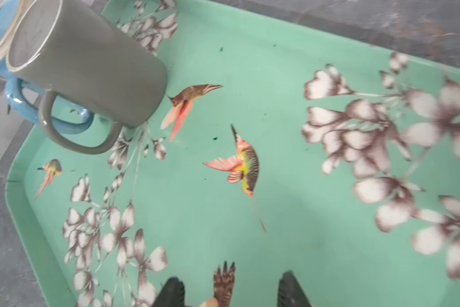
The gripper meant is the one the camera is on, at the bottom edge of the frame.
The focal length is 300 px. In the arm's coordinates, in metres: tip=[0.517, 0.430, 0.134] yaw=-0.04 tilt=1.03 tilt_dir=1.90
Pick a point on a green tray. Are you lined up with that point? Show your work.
Green tray: pixel (396, 175)
Going straight down, the gripper lands at: (321, 288)
Gap right in the image ≈ 0.054 m
Gap up in the image ≈ 0.055 m
Image right, in the arm's axes = (cos(yaw), sin(yaw)) = (cos(-0.04), sin(-0.04)) = (0.999, -0.040)
Image up, in the arm's axes = (-sin(yaw), cos(yaw)) = (0.040, 0.999)
Move = gap right * image right + gap up * image up = 0.054 * (0.999, -0.040) + 0.055 * (0.040, 0.999) = (0.056, 0.053) m
Target = tip + move = (0.517, 0.430) + (0.056, 0.053) = (0.573, 0.483) m
Distance to move = sqrt(0.056^2 + 0.053^2) = 0.077 m
Lined up (within 0.02 m)? 0.077 >= 0.02, so no
